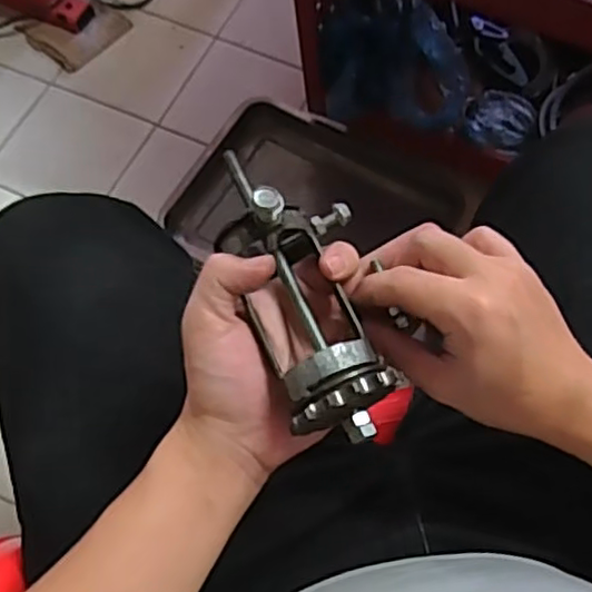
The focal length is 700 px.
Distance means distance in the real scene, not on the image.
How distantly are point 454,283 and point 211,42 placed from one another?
984 mm

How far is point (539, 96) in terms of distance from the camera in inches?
39.43

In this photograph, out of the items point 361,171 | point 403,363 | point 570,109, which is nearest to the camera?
point 403,363

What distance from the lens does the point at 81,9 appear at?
3.972 feet

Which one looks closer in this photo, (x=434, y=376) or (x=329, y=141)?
(x=434, y=376)

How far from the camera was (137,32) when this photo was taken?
1.21m

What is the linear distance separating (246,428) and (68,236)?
0.23 meters

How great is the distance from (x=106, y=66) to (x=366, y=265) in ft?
3.12

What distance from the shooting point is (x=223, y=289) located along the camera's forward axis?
1.113ft

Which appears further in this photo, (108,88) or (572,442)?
(108,88)

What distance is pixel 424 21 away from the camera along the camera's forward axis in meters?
0.94

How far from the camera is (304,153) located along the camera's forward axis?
111.5cm

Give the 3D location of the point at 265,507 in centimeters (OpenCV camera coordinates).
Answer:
(-1.6, 12.2, 40.2)

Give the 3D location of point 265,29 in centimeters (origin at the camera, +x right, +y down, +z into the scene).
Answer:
(-4.4, -43.0, 118.4)

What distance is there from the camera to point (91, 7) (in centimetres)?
121.9

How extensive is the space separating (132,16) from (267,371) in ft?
3.40

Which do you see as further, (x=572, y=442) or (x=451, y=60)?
(x=451, y=60)

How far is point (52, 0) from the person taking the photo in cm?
119.8

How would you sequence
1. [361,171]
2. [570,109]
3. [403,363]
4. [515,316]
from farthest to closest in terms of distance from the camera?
[361,171] > [570,109] > [403,363] > [515,316]

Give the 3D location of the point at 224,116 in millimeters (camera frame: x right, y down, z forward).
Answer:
(-105, -276, 1132)

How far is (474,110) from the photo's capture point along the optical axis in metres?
0.98

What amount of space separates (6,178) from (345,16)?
0.56 meters

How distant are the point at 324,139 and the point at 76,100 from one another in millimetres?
391
